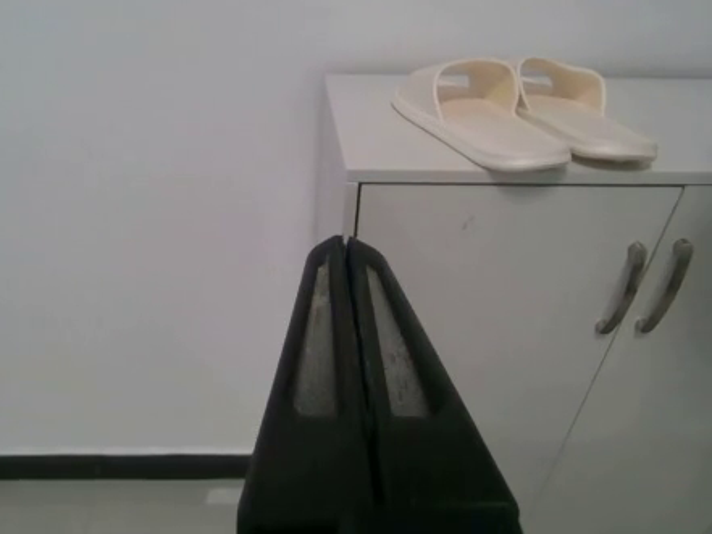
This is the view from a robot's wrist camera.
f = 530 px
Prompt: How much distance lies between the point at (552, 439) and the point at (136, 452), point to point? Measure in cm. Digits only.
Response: 61.7

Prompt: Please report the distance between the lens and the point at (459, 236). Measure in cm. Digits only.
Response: 36.5

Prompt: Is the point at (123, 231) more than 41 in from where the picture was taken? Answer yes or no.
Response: No.

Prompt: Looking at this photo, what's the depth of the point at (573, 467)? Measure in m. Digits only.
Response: 0.545

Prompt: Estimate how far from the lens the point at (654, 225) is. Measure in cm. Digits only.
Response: 38.9

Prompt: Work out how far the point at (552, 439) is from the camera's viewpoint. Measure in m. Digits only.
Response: 0.516

